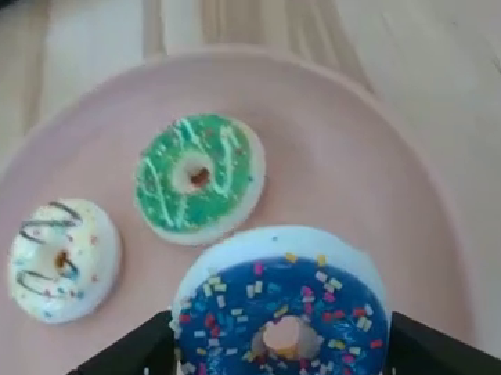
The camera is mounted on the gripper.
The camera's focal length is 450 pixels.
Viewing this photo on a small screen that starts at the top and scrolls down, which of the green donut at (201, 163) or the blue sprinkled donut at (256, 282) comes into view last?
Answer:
the blue sprinkled donut
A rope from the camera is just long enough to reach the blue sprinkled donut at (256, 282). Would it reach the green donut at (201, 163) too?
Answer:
no
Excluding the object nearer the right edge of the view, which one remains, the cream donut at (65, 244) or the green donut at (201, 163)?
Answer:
the cream donut
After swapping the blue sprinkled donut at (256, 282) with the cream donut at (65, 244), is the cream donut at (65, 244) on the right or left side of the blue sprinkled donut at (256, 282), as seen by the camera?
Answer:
right
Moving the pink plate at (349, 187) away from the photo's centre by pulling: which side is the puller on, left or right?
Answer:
right
